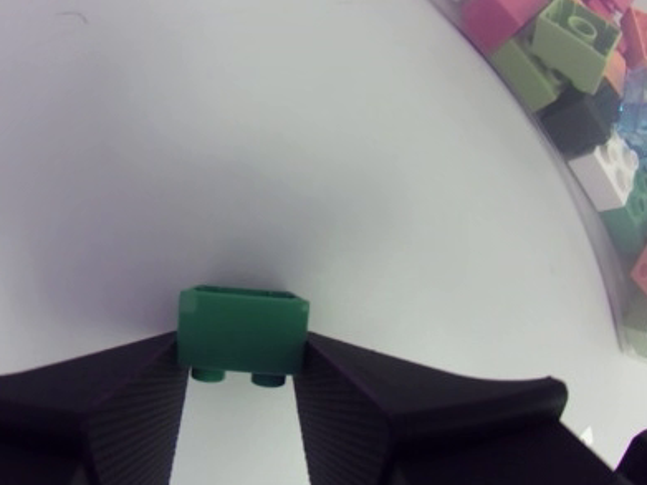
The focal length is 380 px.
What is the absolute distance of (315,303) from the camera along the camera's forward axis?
12.5 cm

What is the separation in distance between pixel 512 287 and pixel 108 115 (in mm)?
171

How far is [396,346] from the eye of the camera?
0.130m

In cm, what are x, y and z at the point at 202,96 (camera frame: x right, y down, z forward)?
(-4.2, -5.3, 12.3)

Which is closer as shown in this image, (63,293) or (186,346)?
(186,346)

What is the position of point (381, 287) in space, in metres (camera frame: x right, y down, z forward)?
(0.020, 0.015, 0.130)

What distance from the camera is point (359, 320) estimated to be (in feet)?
0.419

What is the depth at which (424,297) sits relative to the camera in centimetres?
13.3

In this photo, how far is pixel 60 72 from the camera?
0.112 m

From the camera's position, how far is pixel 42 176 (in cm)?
10.9

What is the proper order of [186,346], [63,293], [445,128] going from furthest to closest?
[445,128] > [63,293] > [186,346]

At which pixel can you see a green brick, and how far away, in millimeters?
[245,318], 85 millimeters

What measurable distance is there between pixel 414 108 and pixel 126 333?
0.441ft

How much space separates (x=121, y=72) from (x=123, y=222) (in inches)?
2.35

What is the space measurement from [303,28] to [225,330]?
117mm

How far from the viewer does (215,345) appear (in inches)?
3.27

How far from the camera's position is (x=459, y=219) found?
0.453 feet

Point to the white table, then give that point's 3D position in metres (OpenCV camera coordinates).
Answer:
(144,143), at (-0.061, -0.035, 0.118)
